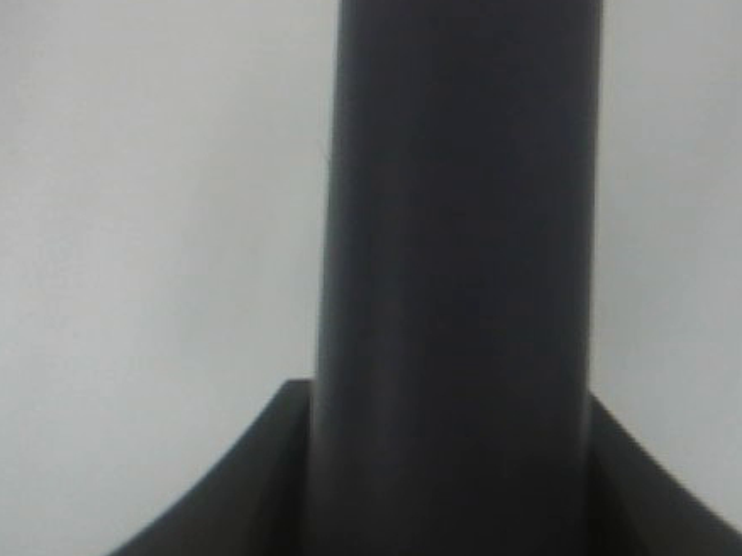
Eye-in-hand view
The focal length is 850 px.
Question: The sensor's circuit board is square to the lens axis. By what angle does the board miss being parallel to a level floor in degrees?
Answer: About 14°.

